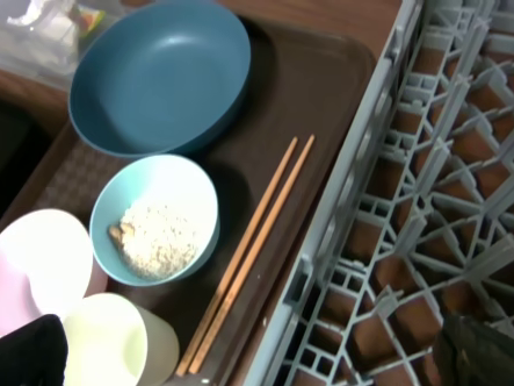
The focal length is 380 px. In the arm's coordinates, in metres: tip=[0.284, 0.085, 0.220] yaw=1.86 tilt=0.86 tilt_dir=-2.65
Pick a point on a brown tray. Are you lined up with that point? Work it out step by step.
Brown tray: pixel (311, 68)
Going straight down, the gripper lands at: (311, 364)
Offset right in the picture ≈ 0.018 m
Offset up in the picture ≈ 0.293 m
Picture right, in the arm's axes = (cos(yaw), sin(yaw)) = (cos(1.86), sin(1.86)) = (-0.285, 0.958)
Picture up, in the arm's axes = (-sin(yaw), cos(yaw)) = (-0.958, -0.285)
Move = offset right × picture right + offset up × picture up = 0.018 × (-0.285, 0.958) + 0.293 × (-0.958, -0.285) = (-0.286, -0.066) m
Goal = tip + move = (0.284, 0.085) + (-0.286, -0.066) = (-0.002, 0.019) m
Length of the move = √((-0.286)² + (-0.066)²) = 0.294 m
Lined up (within 0.02 m)? 0.294 ≥ 0.02, so no
